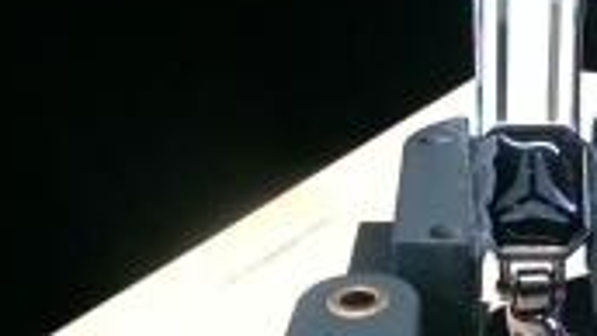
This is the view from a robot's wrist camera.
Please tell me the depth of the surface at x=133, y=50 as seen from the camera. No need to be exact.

Seen from the camera, the surface at x=133, y=50 lies at a depth of 950 millimeters.

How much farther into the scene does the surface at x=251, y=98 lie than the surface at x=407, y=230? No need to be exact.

In this image, the surface at x=251, y=98 is behind the surface at x=407, y=230 by roughly 939 millimeters.

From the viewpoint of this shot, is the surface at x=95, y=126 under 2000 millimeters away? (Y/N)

Y

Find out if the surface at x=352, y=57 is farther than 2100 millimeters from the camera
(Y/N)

N

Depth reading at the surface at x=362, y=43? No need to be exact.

Seen from the camera, the surface at x=362, y=43 lies at a depth of 1070 millimeters.

